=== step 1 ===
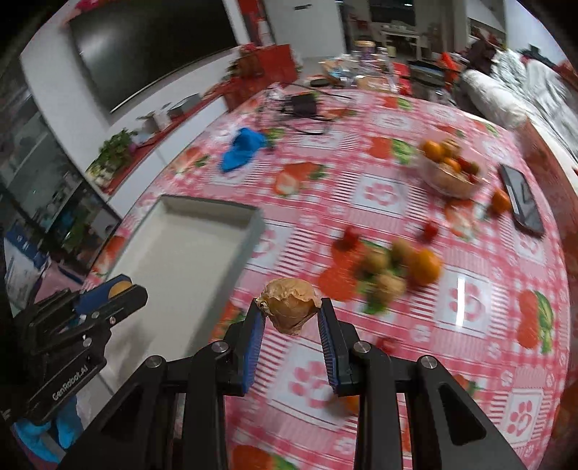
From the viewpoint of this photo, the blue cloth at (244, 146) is 38.4 centimeters away.
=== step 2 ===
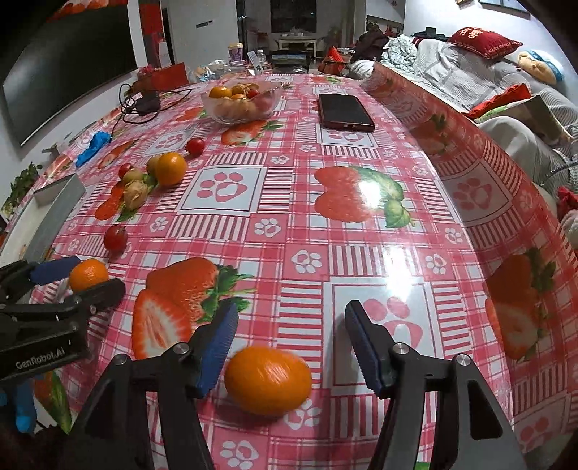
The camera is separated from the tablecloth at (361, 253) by 14.7 centimeters.
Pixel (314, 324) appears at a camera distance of 11.9 centimeters.
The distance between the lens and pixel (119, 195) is 19.9 centimeters.
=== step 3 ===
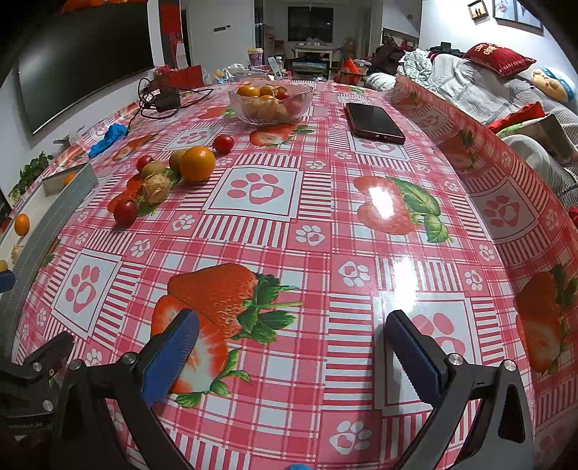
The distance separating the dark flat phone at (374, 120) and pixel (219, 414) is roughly 37.3 centimeters.
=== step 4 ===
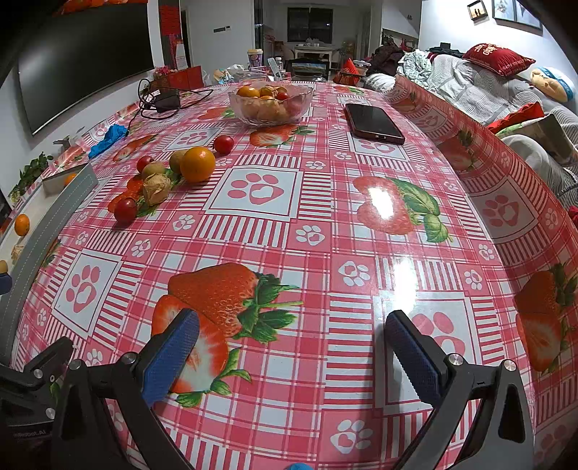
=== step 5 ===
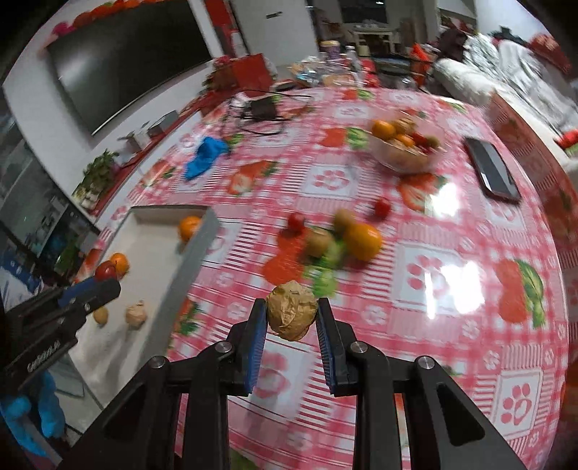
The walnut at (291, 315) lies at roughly 10.6 centimeters from the camera.
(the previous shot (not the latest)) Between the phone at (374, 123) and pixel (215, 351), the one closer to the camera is pixel (215, 351).
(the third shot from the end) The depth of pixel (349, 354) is 10.0 centimeters.
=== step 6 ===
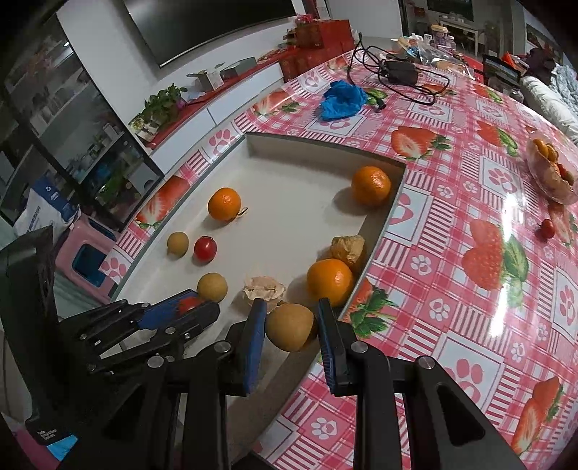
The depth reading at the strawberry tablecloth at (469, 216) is 16.7 centimeters.
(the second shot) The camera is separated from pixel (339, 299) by 12.8 centimeters.
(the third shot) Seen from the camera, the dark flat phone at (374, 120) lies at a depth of 28.1 centimeters.
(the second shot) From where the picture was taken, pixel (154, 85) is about 152.9 centimeters away.
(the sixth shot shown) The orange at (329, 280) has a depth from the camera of 14.2 centimeters.
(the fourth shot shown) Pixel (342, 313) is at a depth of 11.5 centimeters.
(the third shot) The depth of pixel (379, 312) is 11.4 centimeters.
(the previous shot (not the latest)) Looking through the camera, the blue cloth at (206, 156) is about 38.5 centimeters away.
